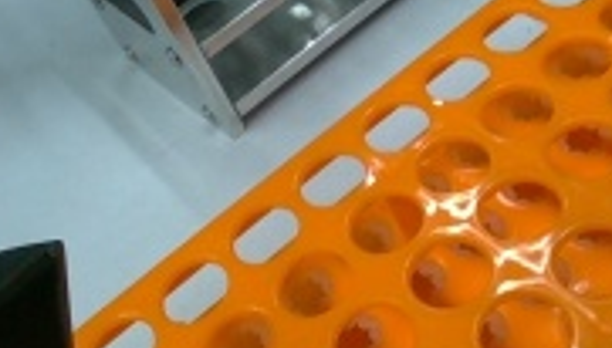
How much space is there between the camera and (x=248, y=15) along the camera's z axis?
0.885 feet

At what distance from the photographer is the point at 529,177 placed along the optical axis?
16.9cm

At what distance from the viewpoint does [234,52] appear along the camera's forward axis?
0.288 m

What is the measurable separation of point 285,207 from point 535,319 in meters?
0.071

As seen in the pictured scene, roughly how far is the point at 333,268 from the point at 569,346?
5.8cm

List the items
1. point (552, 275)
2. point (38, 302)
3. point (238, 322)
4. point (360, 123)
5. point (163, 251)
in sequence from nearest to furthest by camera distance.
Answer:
point (38, 302)
point (552, 275)
point (238, 322)
point (360, 123)
point (163, 251)

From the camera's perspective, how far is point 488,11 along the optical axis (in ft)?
0.699

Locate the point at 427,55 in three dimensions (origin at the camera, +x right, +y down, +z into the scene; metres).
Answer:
(0.035, -0.034, 0.209)

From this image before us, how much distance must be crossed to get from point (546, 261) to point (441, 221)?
0.027 meters

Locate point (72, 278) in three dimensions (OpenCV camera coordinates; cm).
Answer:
(-8.5, 3.9, 27.2)

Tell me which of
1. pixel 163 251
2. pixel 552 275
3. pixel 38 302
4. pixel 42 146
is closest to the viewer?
pixel 38 302

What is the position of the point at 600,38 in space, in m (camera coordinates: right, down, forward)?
(0.077, -0.035, 0.190)

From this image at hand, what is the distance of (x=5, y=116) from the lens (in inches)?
14.28

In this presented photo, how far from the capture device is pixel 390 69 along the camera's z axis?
0.950ft

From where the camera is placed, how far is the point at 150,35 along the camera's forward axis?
285 millimetres

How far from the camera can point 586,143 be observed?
0.576 ft

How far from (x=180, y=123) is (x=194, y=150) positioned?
21 millimetres

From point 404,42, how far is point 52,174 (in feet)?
0.518

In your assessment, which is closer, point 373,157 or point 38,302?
point 38,302

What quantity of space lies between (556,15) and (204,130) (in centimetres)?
15.2

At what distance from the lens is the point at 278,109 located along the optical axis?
29.5 cm

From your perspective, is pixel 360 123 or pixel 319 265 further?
pixel 360 123

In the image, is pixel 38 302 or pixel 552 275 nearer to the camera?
pixel 38 302
